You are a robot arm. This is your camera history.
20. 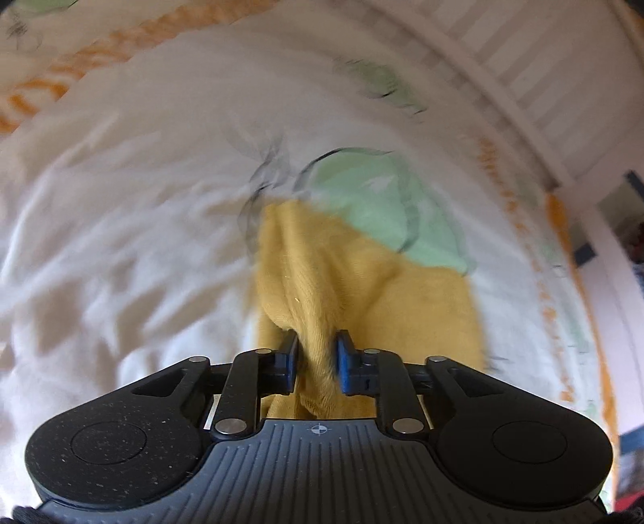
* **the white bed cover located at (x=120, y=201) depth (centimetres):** 16
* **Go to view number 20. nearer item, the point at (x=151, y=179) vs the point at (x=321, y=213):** point at (x=151, y=179)
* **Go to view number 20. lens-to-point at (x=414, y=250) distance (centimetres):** 30
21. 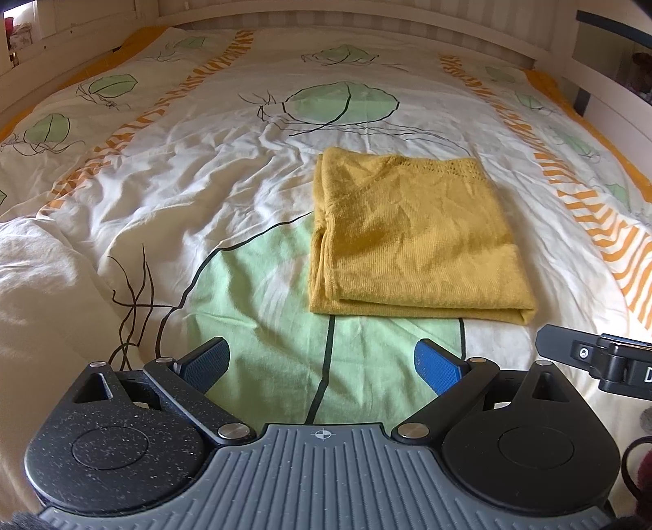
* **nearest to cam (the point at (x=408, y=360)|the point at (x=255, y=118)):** point at (x=408, y=360)
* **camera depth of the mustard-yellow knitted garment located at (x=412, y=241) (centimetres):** 26
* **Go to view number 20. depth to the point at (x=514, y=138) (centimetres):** 86
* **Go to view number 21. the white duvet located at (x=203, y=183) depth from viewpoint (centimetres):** 31
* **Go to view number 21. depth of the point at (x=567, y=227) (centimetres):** 31
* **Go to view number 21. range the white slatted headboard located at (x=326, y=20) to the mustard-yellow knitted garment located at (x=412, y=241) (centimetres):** 121
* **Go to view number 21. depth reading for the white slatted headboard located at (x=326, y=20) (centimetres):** 92
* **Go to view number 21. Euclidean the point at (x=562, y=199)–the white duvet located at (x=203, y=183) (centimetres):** 51
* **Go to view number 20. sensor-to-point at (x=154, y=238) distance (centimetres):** 16
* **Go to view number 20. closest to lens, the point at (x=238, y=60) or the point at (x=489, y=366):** point at (x=489, y=366)
